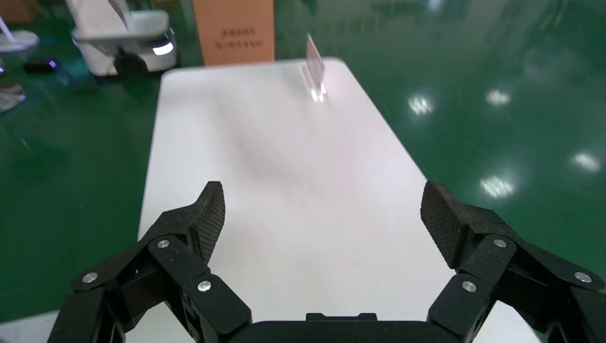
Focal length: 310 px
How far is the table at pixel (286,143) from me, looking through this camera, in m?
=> 0.715 metres
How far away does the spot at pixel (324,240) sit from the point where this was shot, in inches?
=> 21.5 inches
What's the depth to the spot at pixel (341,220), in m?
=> 0.571 metres
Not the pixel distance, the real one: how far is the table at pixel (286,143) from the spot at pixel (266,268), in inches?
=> 11.9 inches
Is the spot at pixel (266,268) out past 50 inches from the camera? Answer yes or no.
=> No
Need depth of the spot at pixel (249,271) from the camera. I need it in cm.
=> 51.5 centimetres
